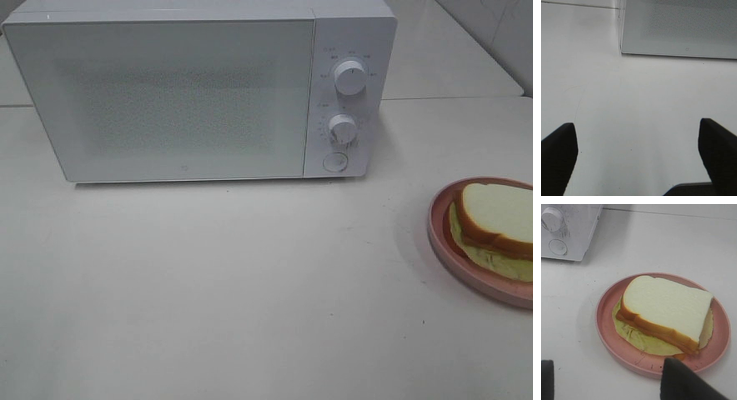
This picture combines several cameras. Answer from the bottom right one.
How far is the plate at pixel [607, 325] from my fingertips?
0.305 m
